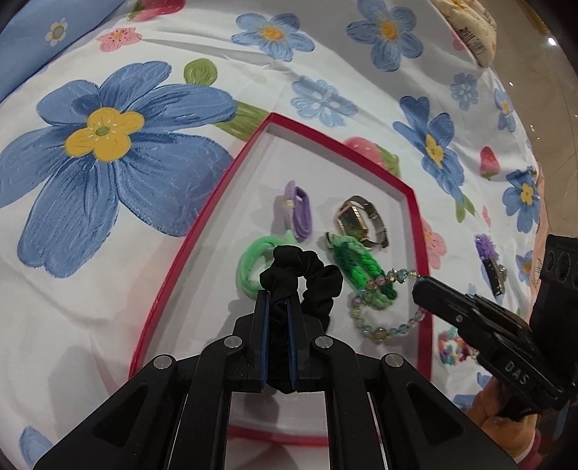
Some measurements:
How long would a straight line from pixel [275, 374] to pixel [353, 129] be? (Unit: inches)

Pixel [353, 129] lies at a distance from pixel [275, 374] of about 13.3 inches.

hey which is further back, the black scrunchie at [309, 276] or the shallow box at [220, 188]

Looking at the black scrunchie at [309, 276] and the shallow box at [220, 188], the one further back is the shallow box.

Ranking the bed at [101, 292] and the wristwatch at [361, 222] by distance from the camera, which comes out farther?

Looking at the bed at [101, 292] and the wristwatch at [361, 222], the one further back is the wristwatch.

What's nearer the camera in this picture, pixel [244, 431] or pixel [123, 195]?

Weighing pixel [244, 431] against pixel [123, 195] for camera distance, the nearer is pixel [244, 431].

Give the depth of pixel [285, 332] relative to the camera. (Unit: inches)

Along the camera's viewing axis, pixel [285, 332] is 4.2 inches out.

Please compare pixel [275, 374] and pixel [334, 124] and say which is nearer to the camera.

Pixel [275, 374] and pixel [334, 124] differ in depth, and the closer of them is pixel [275, 374].

